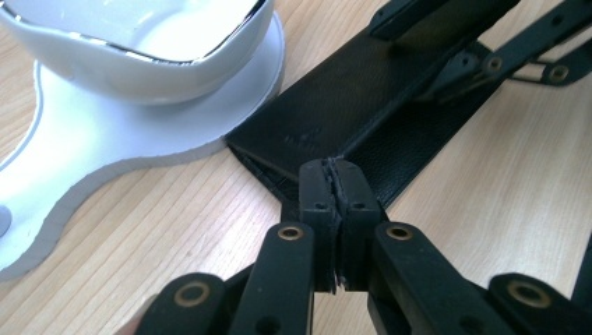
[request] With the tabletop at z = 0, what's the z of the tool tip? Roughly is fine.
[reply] 73 mm.
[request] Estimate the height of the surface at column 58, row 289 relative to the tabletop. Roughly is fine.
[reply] 0 mm.
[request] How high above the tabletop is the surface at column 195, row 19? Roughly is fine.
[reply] 18 mm.
